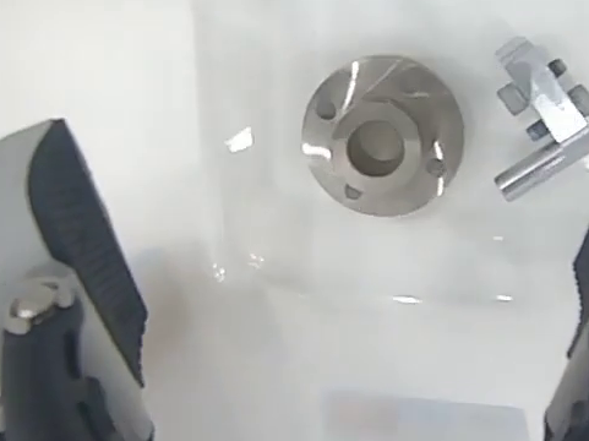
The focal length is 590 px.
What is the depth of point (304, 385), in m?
0.235
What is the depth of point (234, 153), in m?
0.220
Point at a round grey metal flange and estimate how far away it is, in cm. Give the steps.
Position in the image: (382, 123)
Opposite edges: (303, 135), (463, 135)
Apparent size = 463 - 303 = 160 px
Physical size: about 5.2 cm
Depth = focal length * physical size / apparent size = 590 * 5.2 / 160 = 19.2 cm
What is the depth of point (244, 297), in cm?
23.0
